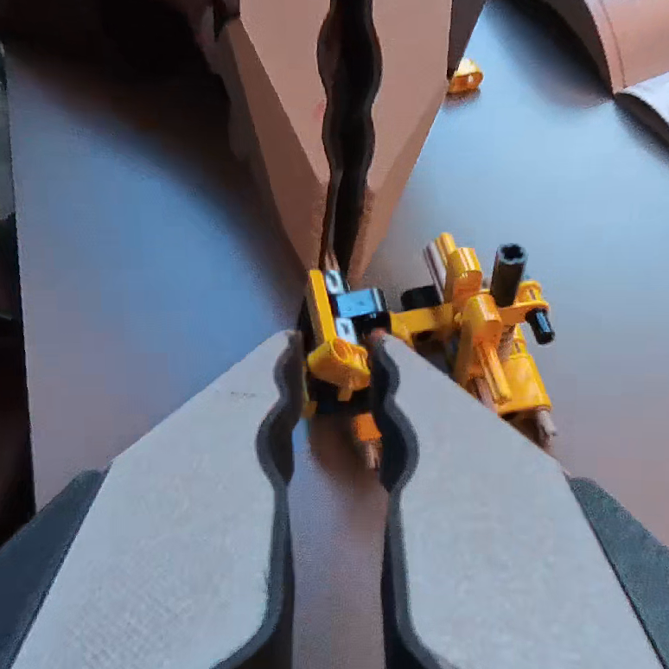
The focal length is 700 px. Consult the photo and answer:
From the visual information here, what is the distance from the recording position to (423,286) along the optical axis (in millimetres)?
227

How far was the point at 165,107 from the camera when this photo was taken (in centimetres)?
29.7

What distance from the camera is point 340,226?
0.188 metres

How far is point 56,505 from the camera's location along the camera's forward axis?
0.289ft

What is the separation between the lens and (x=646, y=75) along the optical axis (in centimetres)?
27.7

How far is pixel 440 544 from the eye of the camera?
0.269ft

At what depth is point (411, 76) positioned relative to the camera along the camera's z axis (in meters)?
0.192

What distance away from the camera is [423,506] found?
8.9 centimetres

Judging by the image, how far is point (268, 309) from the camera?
0.743 ft
